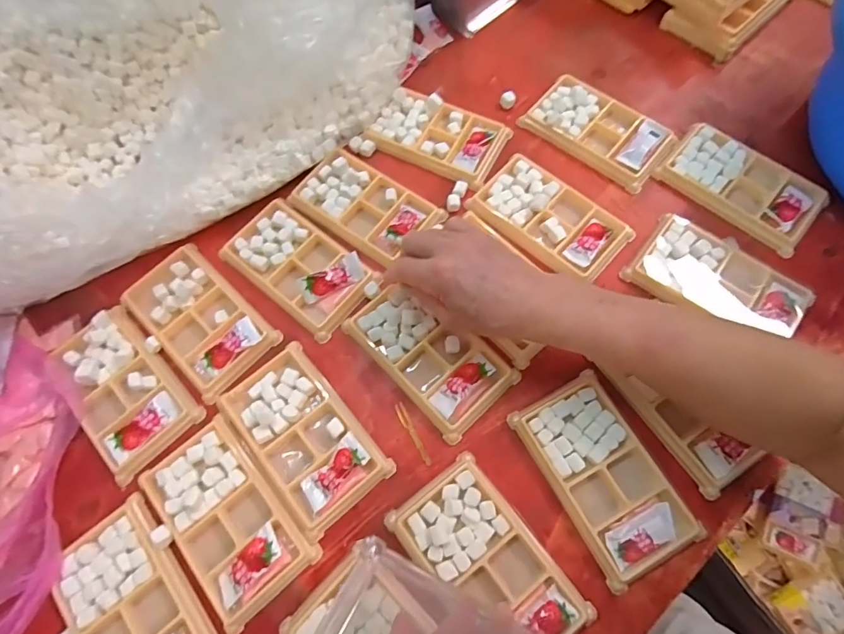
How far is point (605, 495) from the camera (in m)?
0.34
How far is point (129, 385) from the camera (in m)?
0.38
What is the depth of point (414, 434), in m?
0.37
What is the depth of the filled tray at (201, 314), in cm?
40.5
